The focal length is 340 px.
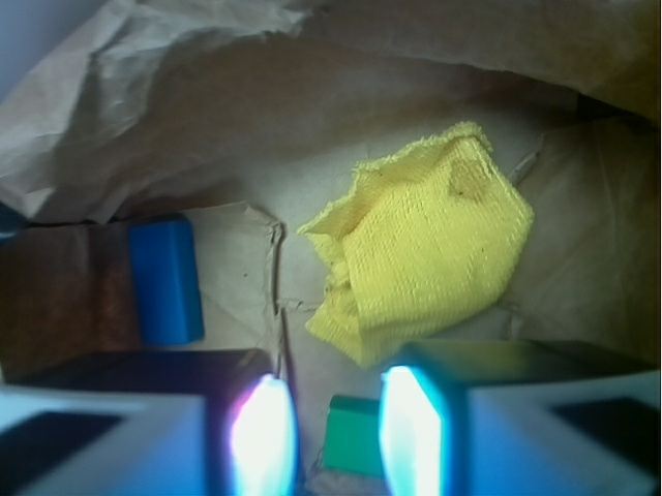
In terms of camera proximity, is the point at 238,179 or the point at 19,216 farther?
the point at 238,179

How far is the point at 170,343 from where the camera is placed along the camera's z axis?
0.167 m

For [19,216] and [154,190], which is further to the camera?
[154,190]

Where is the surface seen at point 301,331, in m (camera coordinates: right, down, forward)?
(-0.007, 0.038, 0.167)

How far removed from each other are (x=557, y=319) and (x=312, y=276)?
0.357 feet

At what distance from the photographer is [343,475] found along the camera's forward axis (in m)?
0.150

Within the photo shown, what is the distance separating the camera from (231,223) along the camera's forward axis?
172mm

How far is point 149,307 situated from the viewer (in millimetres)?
169

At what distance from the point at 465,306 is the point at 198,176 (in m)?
0.137

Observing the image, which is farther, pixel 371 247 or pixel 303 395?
pixel 303 395

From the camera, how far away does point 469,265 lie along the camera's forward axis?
124mm

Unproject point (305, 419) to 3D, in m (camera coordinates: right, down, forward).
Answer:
(-0.005, 0.082, 0.166)

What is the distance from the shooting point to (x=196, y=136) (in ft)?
0.495

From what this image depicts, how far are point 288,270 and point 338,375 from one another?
5.6cm

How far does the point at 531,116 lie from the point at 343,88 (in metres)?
0.080

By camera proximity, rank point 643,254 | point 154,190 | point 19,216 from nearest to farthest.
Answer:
point 19,216 < point 643,254 < point 154,190

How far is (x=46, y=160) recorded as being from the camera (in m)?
0.091

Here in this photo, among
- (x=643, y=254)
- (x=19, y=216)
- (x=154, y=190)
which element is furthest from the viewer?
(x=154, y=190)

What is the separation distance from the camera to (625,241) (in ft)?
0.427

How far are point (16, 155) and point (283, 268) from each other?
0.111m

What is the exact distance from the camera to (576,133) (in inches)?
5.20

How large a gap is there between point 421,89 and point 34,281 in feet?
0.608

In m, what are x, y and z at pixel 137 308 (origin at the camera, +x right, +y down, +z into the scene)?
(-0.091, 0.029, 0.171)
